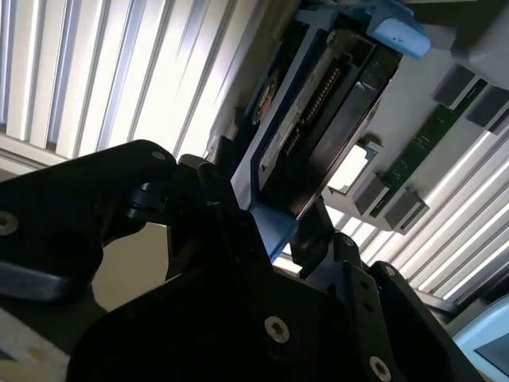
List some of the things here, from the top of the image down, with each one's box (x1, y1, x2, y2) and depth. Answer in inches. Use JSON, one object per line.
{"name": "light blue plastic object", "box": [340, 0, 431, 59], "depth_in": 3.2}
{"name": "green circuit board", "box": [371, 80, 487, 217], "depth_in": 9.3}
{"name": "light blue plastic object", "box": [249, 202, 297, 262], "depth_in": 4.7}
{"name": "light blue plastic object", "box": [453, 296, 509, 382], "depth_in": 13.4}

